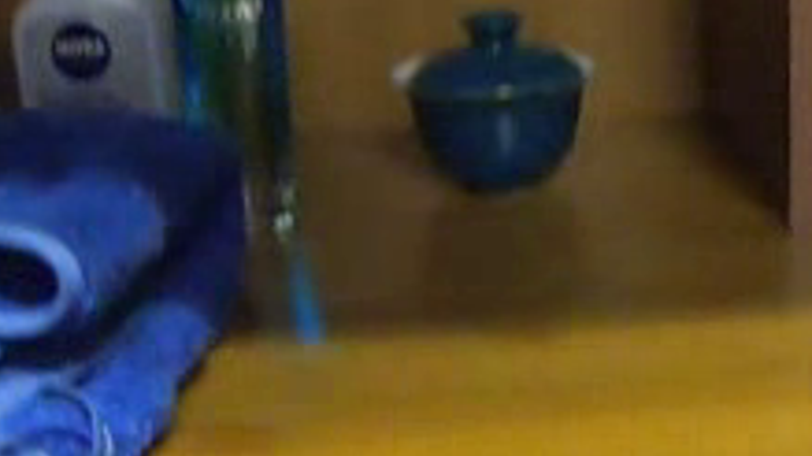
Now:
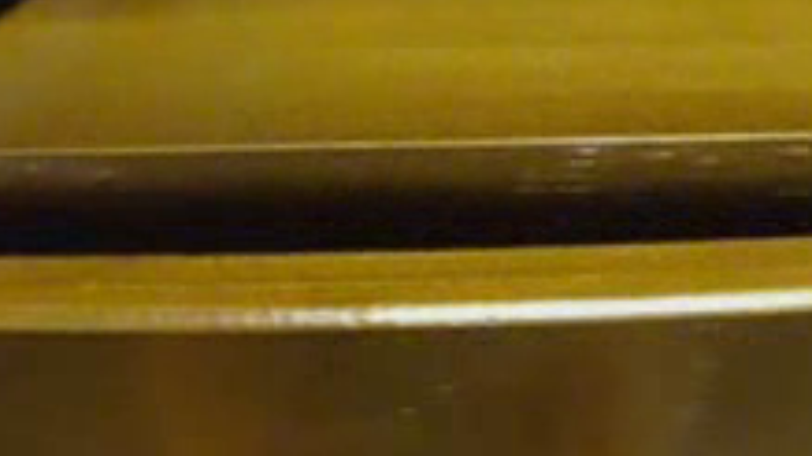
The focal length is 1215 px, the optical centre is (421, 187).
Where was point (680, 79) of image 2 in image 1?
out of view
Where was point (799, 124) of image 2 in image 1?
out of view
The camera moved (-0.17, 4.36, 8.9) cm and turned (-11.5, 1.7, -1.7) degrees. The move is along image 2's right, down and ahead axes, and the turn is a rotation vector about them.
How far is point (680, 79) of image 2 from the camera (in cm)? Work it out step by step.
In image 1: out of view, so can't triangulate
Estimated depth ≈ 15.2 cm
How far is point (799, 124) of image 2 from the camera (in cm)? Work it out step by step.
In image 1: out of view, so can't triangulate
Estimated depth ≈ 13.9 cm
